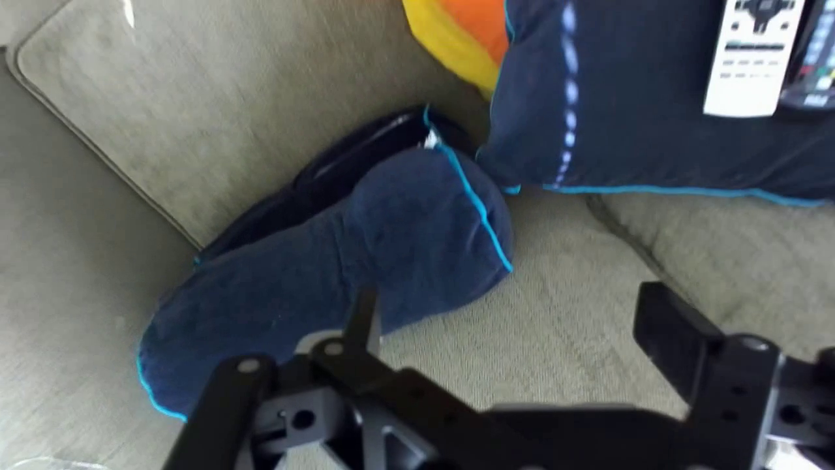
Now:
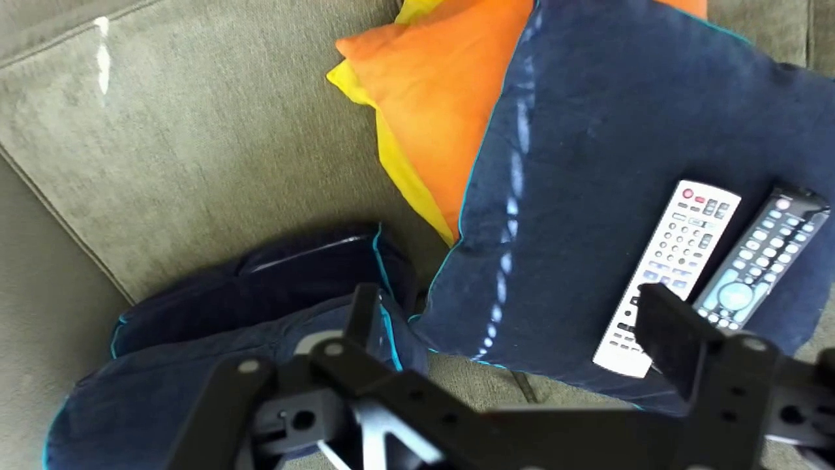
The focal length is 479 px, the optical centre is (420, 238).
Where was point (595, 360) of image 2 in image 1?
[705, 112]
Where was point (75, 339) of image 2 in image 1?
[158, 284]
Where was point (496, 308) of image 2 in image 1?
[570, 86]
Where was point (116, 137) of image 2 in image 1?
[153, 72]
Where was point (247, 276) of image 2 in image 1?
[306, 187]
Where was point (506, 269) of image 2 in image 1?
[571, 29]
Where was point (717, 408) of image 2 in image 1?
on the gripper
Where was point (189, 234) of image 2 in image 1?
[243, 163]
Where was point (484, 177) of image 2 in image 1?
out of view
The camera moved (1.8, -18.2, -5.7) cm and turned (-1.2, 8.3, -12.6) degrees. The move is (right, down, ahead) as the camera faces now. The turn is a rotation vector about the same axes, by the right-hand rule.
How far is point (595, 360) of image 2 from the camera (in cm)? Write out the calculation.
Match in image 1: (705, 112)
Lens distortion: small
Corrected for the turn = (705, 112) rotated by (1.2, -8.3, 12.6) degrees = (639, 165)
Parallax in y = 165 - 360 = -195 px
Pixels from centre = 165 - 238 = -73 px
Depth = (focal length × move down - pixels from centre × move ahead) / parallax = (479 × (-18.2) - (-73) × (-5.7)) / (-195) = (-8717.8 - 416.1) / (-195) = -9133.9 / (-195) = 46.8 cm
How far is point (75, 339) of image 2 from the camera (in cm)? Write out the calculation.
Match in image 1: (158, 284)
Lens distortion: small
Corrected for the turn = (158, 284) rotated by (1.2, -8.3, 12.6) degrees = (57, 206)
Parallax in y = 206 - 339 = -133 px
Pixels from centre = 206 - 238 = -32 px
Depth = (focal length × move down - pixels from centre × move ahead) / parallax = (479 × (-18.2) - (-32) × (-5.7)) / (-133) = (-8717.8 - 182.4) / (-133) = -8900.2 / (-133) = 66.9 cm
